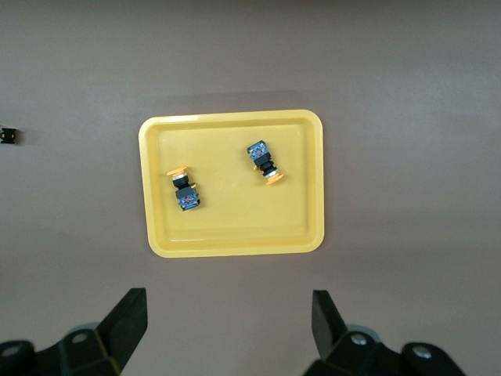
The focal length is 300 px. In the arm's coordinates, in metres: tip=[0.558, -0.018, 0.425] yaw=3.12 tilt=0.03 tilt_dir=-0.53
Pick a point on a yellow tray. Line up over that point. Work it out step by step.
Yellow tray: at (244, 215)
Going straight down, the gripper lands at: (251, 197)
Offset right in the picture: about -0.013 m
Offset up in the picture: about -0.035 m
Picture right, in the arm's axes = (cos(yaw), sin(yaw)) = (cos(3.12), sin(3.12)) = (-1.000, 0.022)
Picture up, in the arm's axes = (-sin(yaw), cos(yaw)) = (-0.022, -1.000)
Move = offset right * picture right + offset up * picture up = -0.013 * (-1.000, 0.022) + (-0.035) * (-0.022, -1.000) = (0.014, 0.035) m
Target = tip + move = (0.558, -0.018) + (0.014, 0.035) = (0.572, 0.017) m
Distance to move = sqrt(0.014^2 + 0.035^2) = 0.038 m
Lined up to begin with (within 0.02 m)? 0.038 >= 0.02, so no
